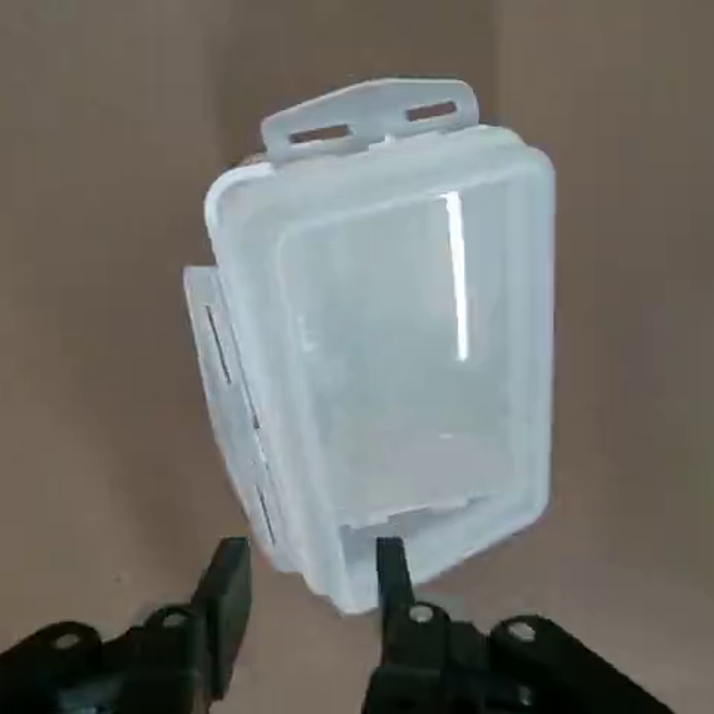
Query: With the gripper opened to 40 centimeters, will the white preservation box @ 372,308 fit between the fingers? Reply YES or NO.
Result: YES
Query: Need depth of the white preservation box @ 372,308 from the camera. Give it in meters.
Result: 0.277 meters
